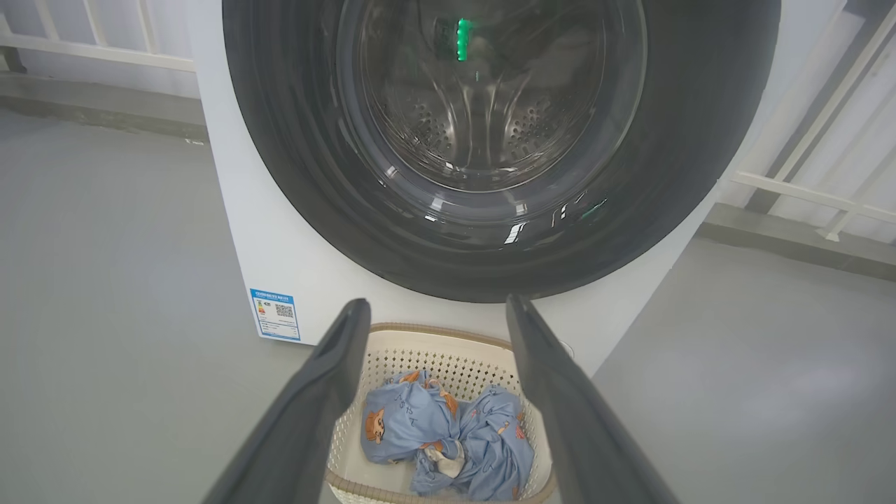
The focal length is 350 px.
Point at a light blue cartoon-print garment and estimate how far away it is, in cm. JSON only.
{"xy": [480, 464], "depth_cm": 43.4}
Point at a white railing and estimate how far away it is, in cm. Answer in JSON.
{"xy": [101, 51], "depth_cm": 98.9}
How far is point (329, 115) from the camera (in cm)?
35.8
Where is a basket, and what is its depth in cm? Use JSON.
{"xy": [467, 359], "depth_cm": 52.5}
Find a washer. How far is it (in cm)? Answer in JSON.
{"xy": [474, 149], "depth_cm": 41.9}
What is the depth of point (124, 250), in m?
0.700
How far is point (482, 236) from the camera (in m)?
0.415
